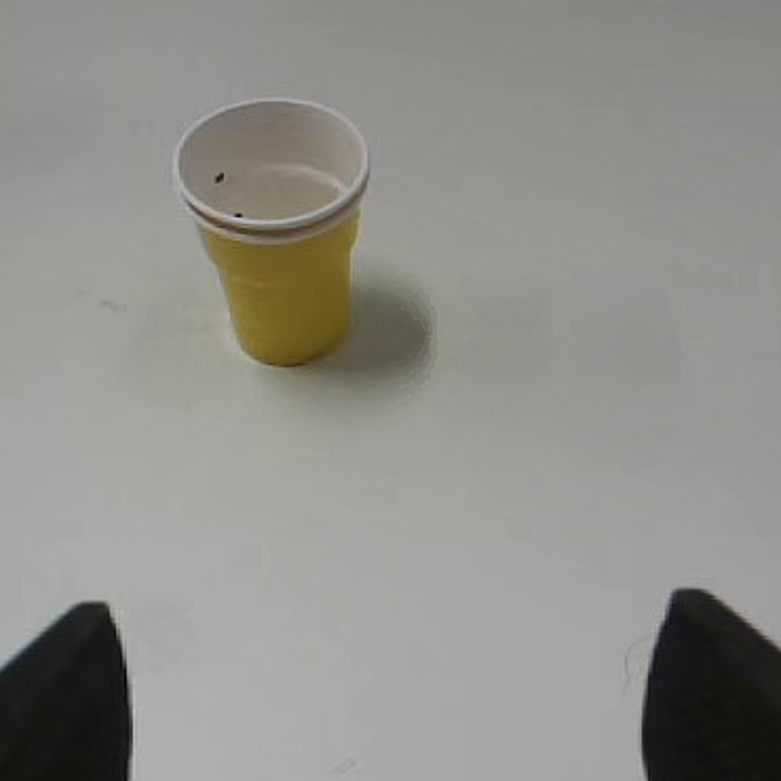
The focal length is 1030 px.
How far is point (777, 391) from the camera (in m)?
0.41
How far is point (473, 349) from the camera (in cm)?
42.8
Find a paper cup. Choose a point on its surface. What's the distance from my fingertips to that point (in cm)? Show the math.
Where the fingertips would meet: pixel (391, 685), depth ≈ 12.1 cm
Paper cup: pixel (275, 233), depth ≈ 35.4 cm
Forward = object depth - fingertip depth = 35.4 - 12.1 = 23.3 cm
Right of the fingertips ≈ -4.2 cm
Down from the fingertips ≈ -10.6 cm
Straight-line distance = sqrt(forward^2 + right^2 + down^2) = sqrt(23.3^2 + (-4.2)^2 + (-10.6)^2) = 25.9 cm
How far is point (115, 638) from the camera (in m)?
0.12
